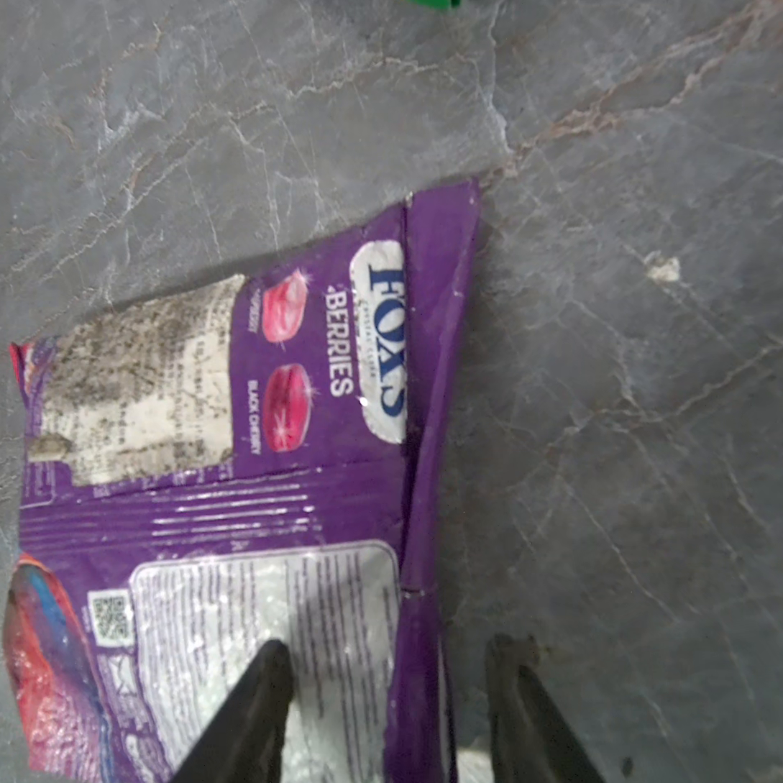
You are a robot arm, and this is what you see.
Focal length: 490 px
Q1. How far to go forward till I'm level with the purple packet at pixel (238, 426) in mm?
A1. Around 32mm forward.

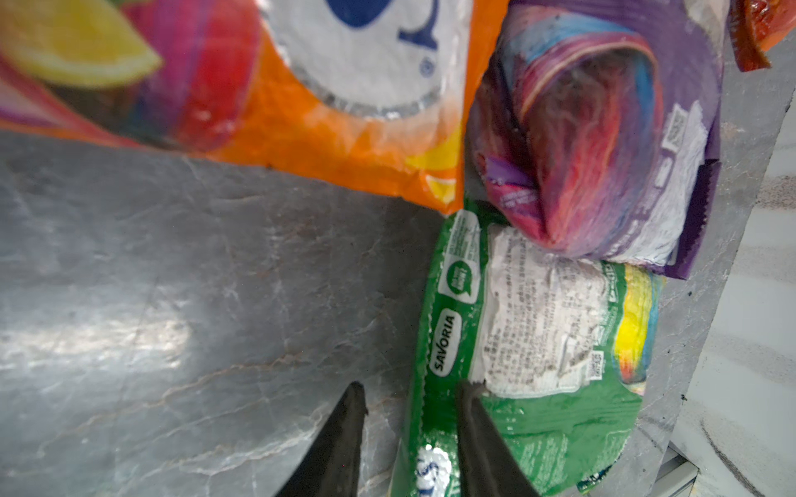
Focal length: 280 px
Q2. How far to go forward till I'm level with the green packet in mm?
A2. Around 16mm forward.

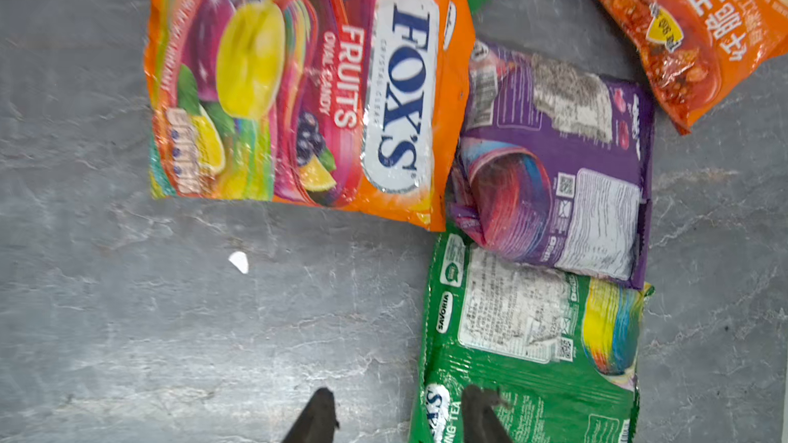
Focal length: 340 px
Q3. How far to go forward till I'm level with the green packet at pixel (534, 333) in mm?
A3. Around 90mm forward.

